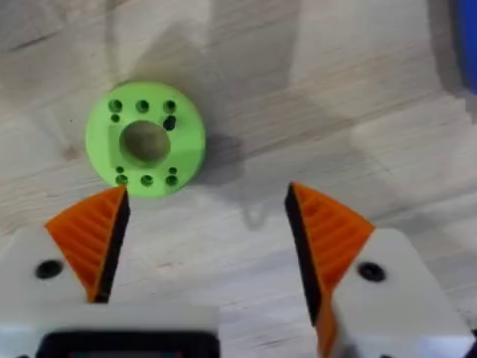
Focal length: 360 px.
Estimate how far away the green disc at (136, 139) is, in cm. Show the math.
Actual size ≈ 8.7 cm
Edge pixels: (85, 139), (205, 139)
Size in the image = 205 - 85 = 120 px
Depth = focal length × actual size / size in the image = 360 × 8.7 / 120 = 26.1 cm
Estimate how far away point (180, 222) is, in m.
0.31
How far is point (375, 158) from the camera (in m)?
0.29
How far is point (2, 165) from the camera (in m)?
0.30
